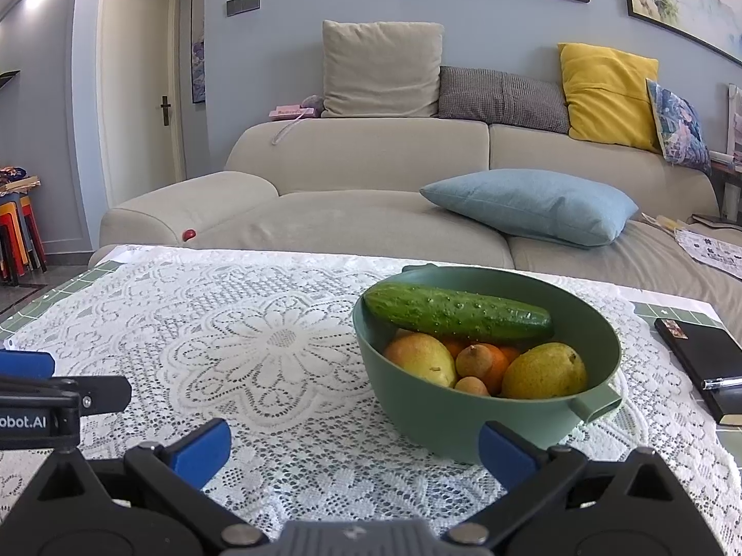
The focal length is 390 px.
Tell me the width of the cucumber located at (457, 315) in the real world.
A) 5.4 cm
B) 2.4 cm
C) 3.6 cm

C)

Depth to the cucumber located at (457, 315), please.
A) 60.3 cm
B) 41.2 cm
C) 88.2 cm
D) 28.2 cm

D)

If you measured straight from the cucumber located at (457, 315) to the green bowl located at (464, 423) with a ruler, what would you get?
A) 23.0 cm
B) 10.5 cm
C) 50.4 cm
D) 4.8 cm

B)

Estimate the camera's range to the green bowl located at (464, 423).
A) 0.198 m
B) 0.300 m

A)

